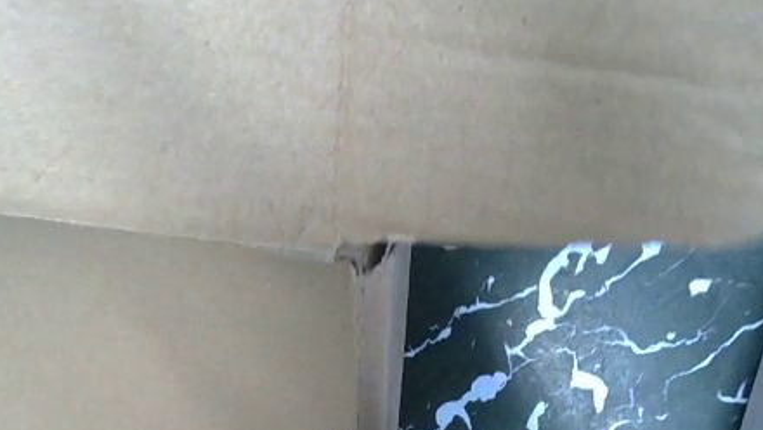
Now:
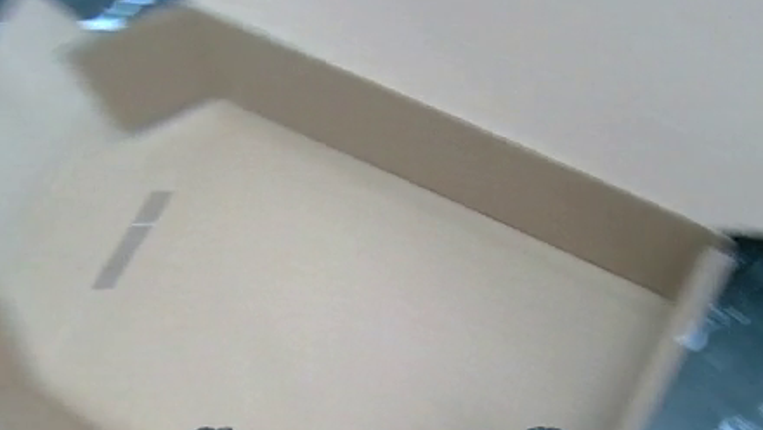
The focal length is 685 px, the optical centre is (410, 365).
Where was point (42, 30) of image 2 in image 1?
out of view
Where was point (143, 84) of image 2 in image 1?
out of view
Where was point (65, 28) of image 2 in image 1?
out of view
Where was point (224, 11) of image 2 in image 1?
out of view
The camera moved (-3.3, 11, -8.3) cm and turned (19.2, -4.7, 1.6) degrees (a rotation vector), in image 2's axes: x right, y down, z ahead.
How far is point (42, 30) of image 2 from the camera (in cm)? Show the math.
In image 1: out of view, so can't triangulate
Depth ≈ 39.5 cm
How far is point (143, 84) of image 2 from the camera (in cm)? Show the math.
In image 1: out of view, so can't triangulate
Depth ≈ 33.5 cm
